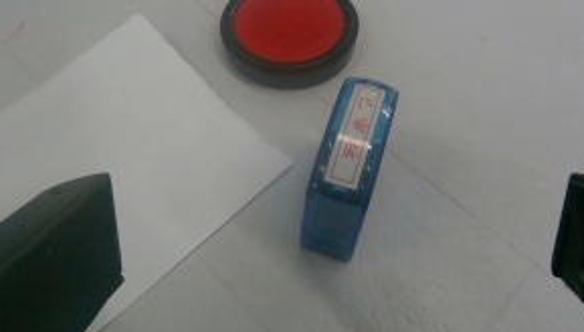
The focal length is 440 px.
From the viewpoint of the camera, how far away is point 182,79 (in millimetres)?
215

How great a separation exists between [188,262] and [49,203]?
0.345ft

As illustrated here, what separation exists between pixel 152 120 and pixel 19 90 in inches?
2.92

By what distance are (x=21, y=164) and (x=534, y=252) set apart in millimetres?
220

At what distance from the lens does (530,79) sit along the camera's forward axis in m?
0.216

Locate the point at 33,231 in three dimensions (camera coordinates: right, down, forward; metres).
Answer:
(-0.039, 0.010, 0.066)

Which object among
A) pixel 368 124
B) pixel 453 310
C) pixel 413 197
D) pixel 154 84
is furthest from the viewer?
pixel 154 84

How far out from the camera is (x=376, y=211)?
186 mm

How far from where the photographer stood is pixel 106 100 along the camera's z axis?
0.677 ft

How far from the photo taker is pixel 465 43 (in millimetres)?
228

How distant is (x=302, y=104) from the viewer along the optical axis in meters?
0.211

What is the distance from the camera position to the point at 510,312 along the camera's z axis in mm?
166

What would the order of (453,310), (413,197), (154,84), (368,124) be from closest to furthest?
(368,124) < (453,310) < (413,197) < (154,84)

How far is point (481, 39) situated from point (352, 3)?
0.071 meters

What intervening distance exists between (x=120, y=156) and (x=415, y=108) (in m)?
0.139

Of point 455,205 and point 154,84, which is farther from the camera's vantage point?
point 154,84

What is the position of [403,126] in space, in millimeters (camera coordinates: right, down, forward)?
(52, -18, 205)

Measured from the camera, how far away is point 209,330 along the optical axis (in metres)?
0.165

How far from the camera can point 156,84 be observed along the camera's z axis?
0.213 m

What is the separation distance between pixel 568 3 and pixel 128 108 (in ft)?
0.791

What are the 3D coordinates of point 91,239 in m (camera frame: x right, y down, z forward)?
(-0.036, 0.013, 0.080)

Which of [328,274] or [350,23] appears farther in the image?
[350,23]

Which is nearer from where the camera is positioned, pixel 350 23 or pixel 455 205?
pixel 455 205
